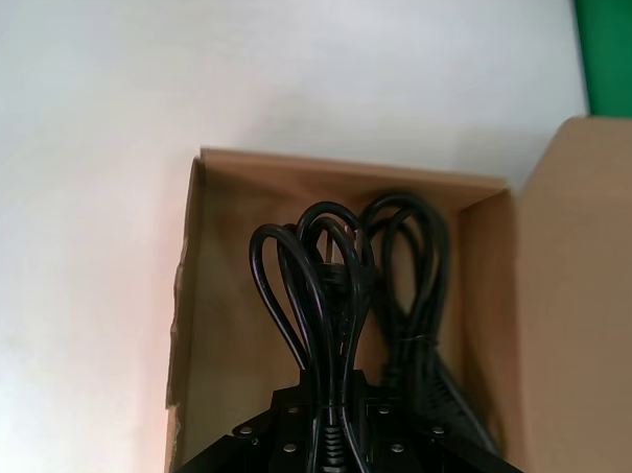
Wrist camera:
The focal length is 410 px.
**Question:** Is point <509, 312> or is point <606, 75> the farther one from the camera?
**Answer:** point <606, 75>

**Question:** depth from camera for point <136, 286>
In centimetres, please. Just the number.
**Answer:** 22.5

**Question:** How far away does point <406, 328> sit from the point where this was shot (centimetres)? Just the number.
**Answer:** 22.5

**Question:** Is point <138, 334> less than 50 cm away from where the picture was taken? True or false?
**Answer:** True

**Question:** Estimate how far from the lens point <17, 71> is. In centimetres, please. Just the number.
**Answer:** 23.4

